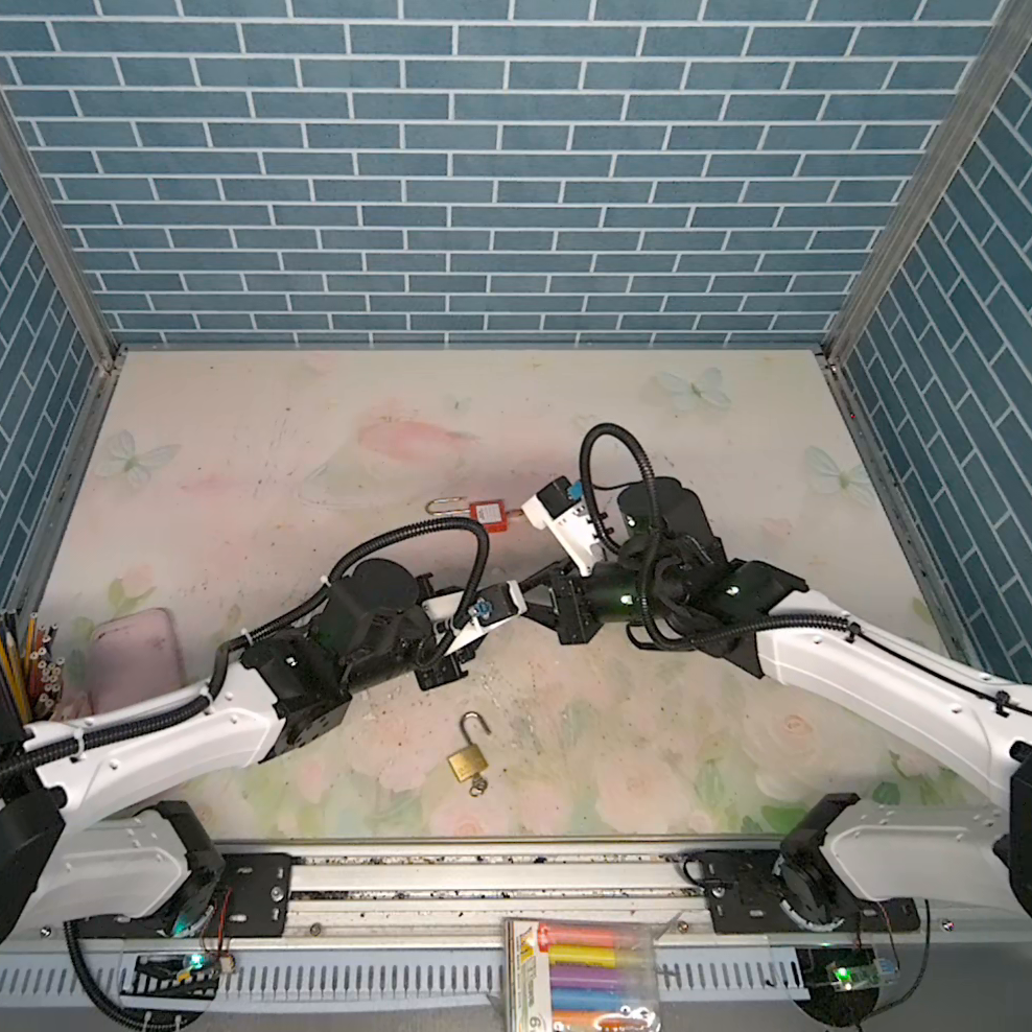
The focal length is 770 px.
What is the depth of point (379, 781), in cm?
82.1
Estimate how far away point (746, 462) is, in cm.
110.4
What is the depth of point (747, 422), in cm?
115.7
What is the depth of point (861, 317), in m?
1.216
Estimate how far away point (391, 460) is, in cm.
110.3
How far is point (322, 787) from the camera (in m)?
0.821
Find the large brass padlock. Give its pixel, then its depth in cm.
(469, 764), 84.2 cm
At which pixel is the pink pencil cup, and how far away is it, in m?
(13, 649), 0.765 m
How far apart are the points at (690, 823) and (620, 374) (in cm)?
66.2
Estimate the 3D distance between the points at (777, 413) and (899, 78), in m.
0.472
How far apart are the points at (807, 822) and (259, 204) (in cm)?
95.5
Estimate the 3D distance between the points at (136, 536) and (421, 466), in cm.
39.9
